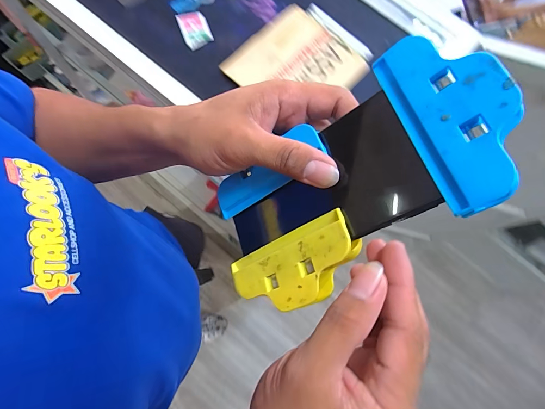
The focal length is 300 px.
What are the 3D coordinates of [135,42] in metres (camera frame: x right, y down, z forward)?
(-0.182, -0.216, 0.403)

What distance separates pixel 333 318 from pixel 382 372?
0.04 m

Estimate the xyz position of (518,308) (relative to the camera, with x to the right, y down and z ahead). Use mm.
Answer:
(1101, 463, 1353)

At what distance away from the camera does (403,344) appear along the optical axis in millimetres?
153

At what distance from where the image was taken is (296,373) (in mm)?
151

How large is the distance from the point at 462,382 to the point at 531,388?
27.3 cm

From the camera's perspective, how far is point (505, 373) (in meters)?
1.29

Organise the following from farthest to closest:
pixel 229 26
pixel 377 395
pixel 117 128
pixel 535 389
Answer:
pixel 535 389 > pixel 229 26 > pixel 117 128 > pixel 377 395

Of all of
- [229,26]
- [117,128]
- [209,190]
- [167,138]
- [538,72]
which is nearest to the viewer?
[167,138]

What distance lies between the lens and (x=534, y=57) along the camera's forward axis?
470 mm

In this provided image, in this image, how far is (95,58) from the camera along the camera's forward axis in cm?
87.5

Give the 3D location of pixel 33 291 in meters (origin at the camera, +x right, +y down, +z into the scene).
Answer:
(-0.130, 0.047, 0.165)

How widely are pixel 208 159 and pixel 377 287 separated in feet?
0.43

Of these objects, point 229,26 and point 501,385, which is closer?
point 229,26

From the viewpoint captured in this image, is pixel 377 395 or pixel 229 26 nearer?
pixel 377 395

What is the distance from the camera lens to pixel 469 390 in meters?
1.27

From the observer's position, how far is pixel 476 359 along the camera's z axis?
1.32 m

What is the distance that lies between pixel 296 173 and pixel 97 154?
207 millimetres

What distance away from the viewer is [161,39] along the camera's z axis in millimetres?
405

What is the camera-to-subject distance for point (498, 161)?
0.14 meters

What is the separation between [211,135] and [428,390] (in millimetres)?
1493

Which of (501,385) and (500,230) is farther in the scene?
(501,385)

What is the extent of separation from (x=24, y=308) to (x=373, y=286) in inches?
7.29
